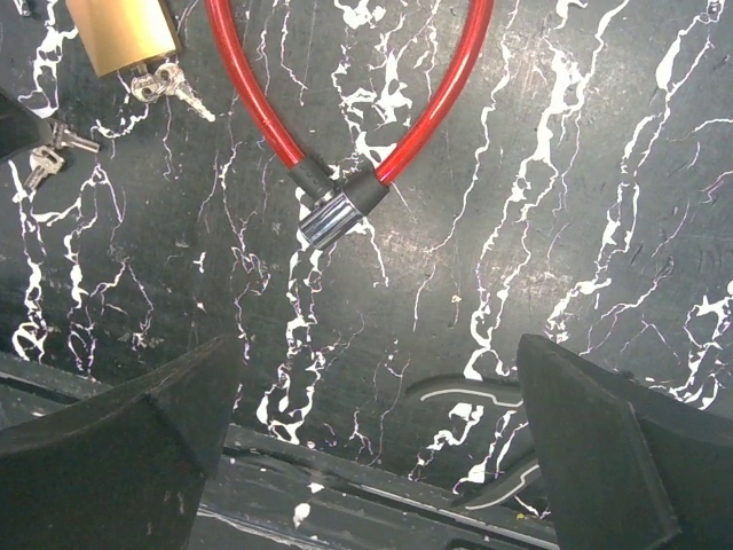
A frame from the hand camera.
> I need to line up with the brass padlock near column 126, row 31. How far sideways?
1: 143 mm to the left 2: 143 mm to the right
1
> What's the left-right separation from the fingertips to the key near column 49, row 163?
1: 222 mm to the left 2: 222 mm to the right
1
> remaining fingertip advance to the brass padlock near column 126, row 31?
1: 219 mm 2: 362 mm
1
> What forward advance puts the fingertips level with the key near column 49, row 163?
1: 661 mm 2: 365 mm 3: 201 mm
3
